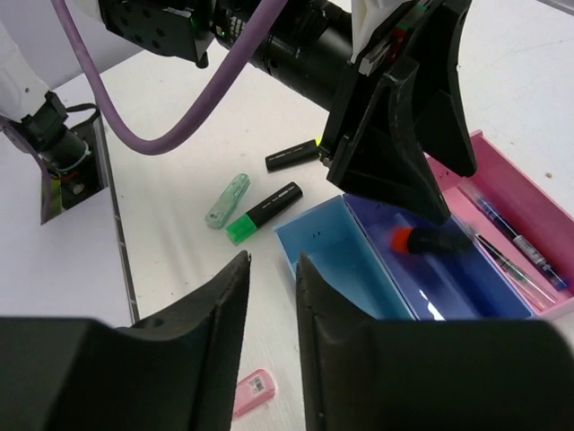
The side-to-side move that centers the gripper on the pink clip is two centimetres to the left.
To line the gripper up with the pink tray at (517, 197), it needs to move twenty-two centimetres to the right.
